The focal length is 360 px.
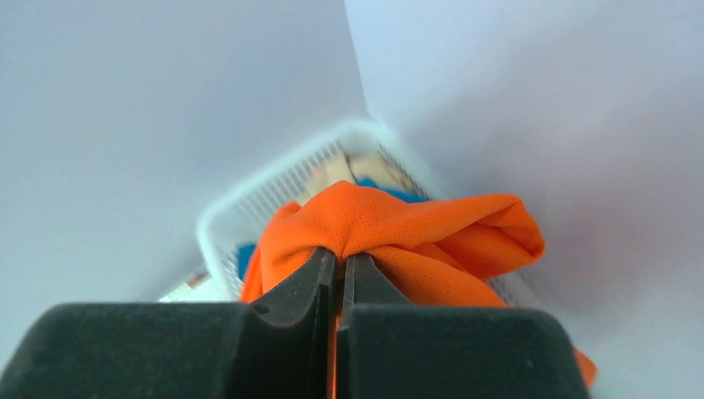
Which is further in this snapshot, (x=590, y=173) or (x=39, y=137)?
(x=39, y=137)

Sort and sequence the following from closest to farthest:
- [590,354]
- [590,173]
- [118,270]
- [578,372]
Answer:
[578,372], [590,173], [590,354], [118,270]

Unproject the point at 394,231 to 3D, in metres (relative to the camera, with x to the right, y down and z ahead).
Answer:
(0.015, 0.011, 0.127)

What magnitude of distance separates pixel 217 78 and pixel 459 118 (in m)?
0.217

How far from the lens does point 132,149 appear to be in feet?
1.094

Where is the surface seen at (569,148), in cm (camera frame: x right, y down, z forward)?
(12.3, -2.9, 20.1)

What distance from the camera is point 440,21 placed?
9.15 inches

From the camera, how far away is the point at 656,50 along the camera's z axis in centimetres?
13.3

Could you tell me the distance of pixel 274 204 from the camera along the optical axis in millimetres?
463

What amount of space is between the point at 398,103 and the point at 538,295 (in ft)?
0.754

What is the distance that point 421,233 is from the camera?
0.433 feet

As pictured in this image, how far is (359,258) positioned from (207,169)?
33.2cm

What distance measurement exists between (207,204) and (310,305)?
1.309ft

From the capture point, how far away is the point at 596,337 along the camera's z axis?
0.965 ft

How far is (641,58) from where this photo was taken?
0.139 metres

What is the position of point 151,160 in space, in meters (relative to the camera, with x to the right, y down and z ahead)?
(-0.195, -0.038, 0.353)

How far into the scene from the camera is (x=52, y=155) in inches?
11.76

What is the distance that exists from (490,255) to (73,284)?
0.455 meters

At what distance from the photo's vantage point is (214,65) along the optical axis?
1.045 feet

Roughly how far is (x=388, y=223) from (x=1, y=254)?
1.301ft

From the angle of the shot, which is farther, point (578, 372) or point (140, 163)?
point (140, 163)

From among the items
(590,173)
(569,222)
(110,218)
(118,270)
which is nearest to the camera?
(590,173)

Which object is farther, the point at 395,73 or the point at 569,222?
the point at 395,73
